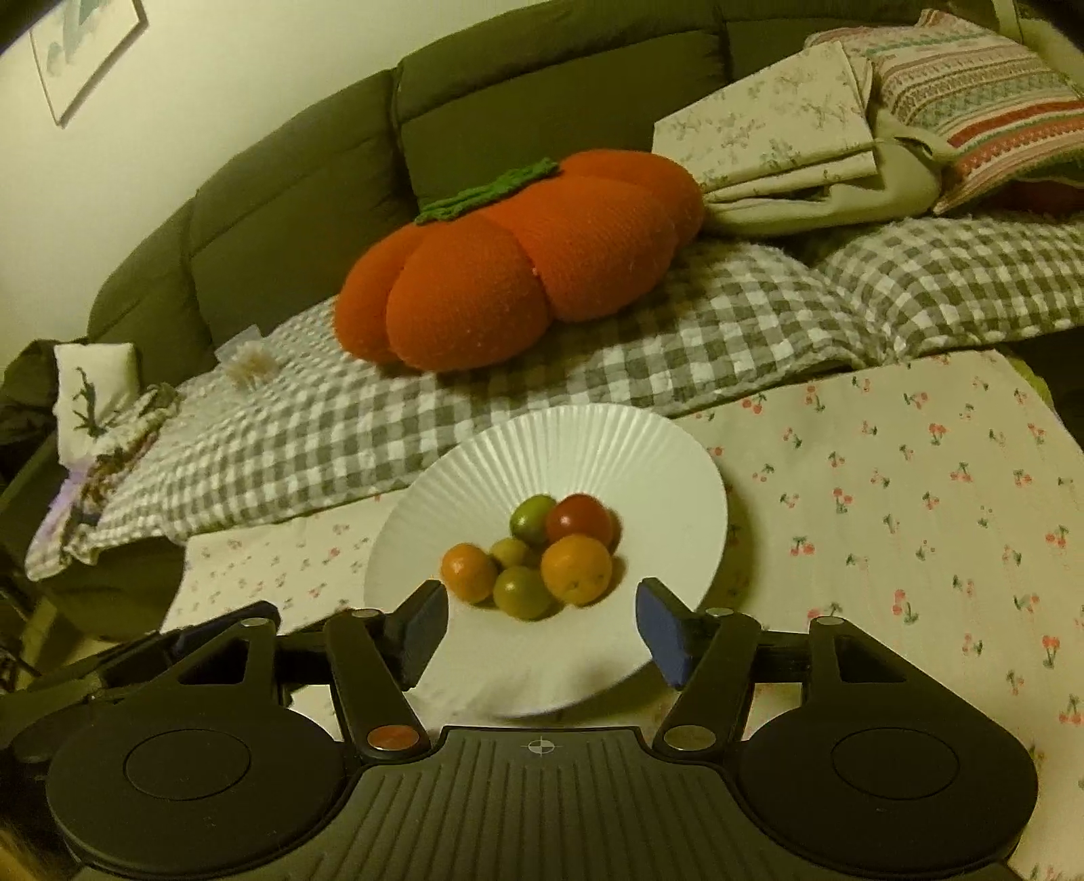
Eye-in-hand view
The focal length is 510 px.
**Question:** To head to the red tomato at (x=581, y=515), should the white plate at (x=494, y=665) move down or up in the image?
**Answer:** Up.

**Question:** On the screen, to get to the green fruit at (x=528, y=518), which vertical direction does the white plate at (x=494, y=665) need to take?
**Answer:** Up.

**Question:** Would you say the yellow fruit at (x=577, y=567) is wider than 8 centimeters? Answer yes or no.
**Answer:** No.

